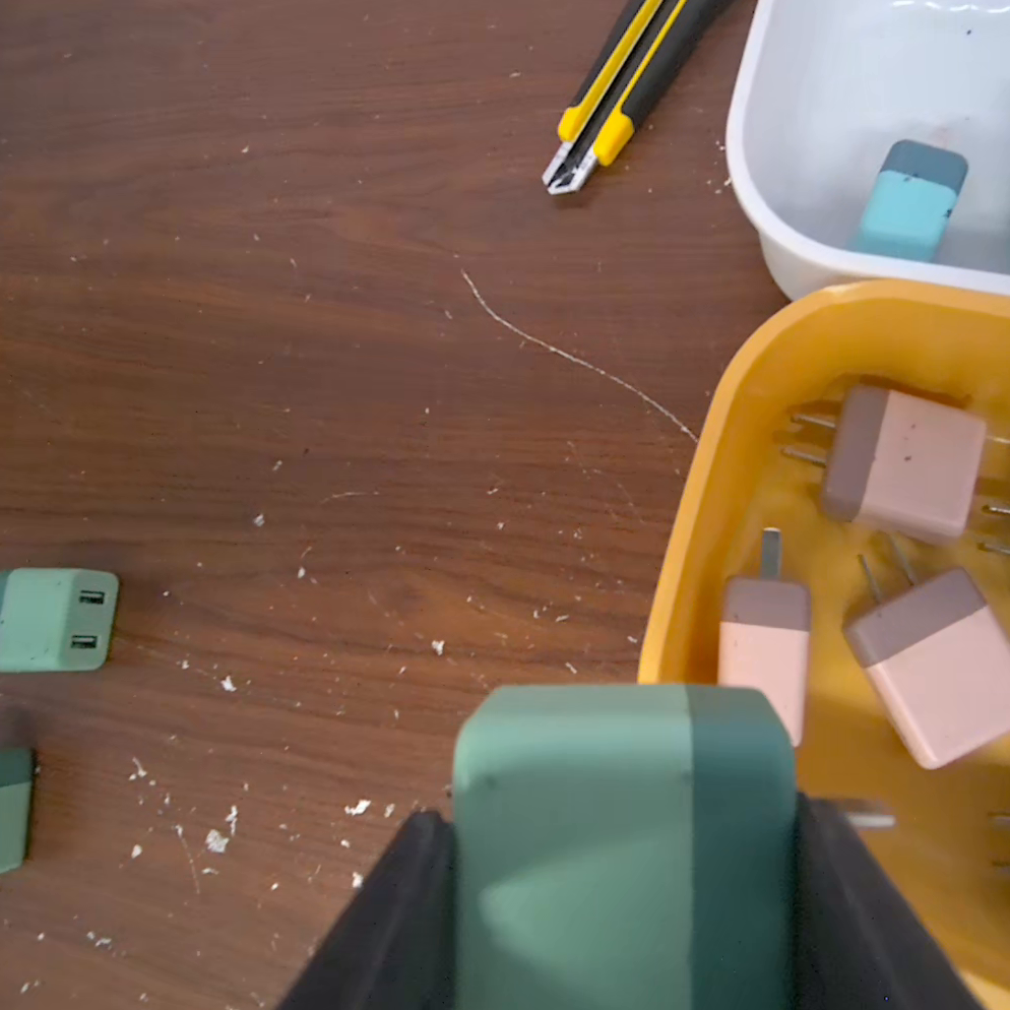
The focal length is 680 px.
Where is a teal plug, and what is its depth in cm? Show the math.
Pixel: (923, 175)
Edge pixels: (873, 189), (949, 217)
Size in pixels = √((949 - 873)² + (217 - 189)²) = 81 px
True size ≈ 2.7 cm
Distance = focal length · true size / size in pixels = 680 · 2.7 / 81 = 22.7 cm
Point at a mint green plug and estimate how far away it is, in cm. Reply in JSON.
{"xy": [49, 607], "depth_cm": 30.6}
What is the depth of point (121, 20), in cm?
46.4
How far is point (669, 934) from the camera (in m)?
0.091
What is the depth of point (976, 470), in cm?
22.5
